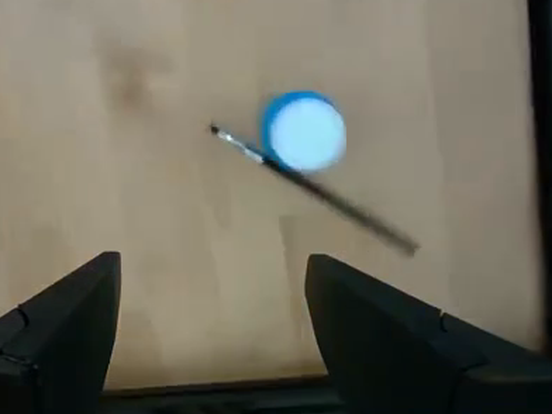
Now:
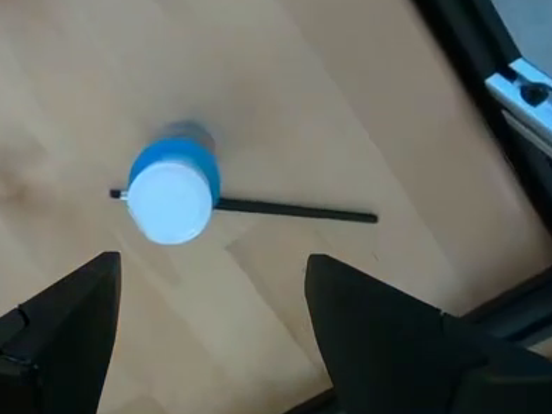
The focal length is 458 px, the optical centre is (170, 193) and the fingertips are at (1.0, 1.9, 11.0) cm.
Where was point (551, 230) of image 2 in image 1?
[548, 324]
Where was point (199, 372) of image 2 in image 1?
[202, 316]
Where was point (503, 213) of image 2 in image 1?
[518, 293]
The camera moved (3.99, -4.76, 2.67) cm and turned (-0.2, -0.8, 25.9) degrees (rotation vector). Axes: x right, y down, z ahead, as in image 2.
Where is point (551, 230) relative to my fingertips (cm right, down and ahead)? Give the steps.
In image 1: (548, 324)
Lens distortion: small
Corrected for the turn = (548, 324) rotated by (0.2, 0.8, -25.9) degrees = (578, 142)
Shift in y = 142 - 230 = -88 px
Pixels from centre = 142 - 193 = -51 px
Depth = (focal length · move down - pixels from centre · move ahead) / shift = (458 · (-4.76) - (-51) · 2.67) / (-88) = (-2180.08 - (-136.17)) / (-88) = -2043.91 / (-88) = 23.2 cm
Right of the camera ≈ 19.6 cm
Down from the camera ≈ 1.9 cm
Offset = (right, down, depth) - fingertips = (19.6, 1.9, 23.2) - (1.0, 1.9, 11.0) = (18.6, 0.0, 12.2) cm
If I closed now, would that point be between the fingertips? no
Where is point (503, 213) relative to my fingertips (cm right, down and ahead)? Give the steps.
In image 1: (518, 293)
Lens distortion: small
Corrected for the turn = (518, 293) rotated by (0.2, 0.8, -25.9) degrees = (537, 127)
Shift in y = 127 - 213 = -86 px
Pixels from centre = 127 - 193 = -66 px
Depth = (focal length · move down - pixels from centre · move ahead) / shift = (458 · (-4.76) - (-66) · 2.67) / (-86) = (-2180.08 - (-176.22)) / (-86) = -2003.86 / (-86) = 23.3 cm
Right of the camera ≈ 17.2 cm
Down from the camera ≈ 1.0 cm
Offset = (right, down, depth) - fingertips = (17.2, 1.0, 23.3) - (1.0, 1.9, 11.0) = (16.2, -0.9, 12.3) cm
If I closed now, would that point be between the fingertips? no
